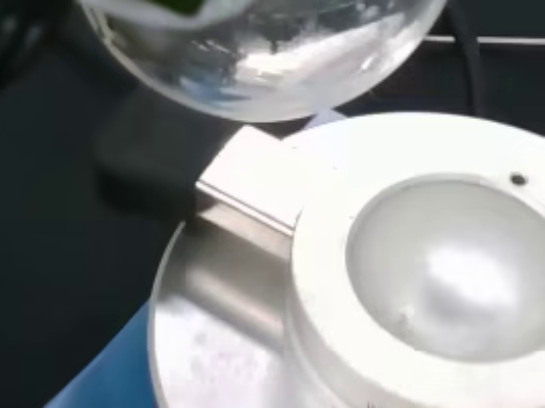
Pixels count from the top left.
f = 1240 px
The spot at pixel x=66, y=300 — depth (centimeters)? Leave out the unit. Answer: 41.9
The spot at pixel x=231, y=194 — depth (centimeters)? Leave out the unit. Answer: 30.6
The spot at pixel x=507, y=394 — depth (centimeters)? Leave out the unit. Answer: 27.0
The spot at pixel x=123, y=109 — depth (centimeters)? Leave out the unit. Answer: 31.5
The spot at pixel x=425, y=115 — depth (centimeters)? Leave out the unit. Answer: 33.4
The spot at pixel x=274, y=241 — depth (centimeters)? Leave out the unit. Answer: 30.4
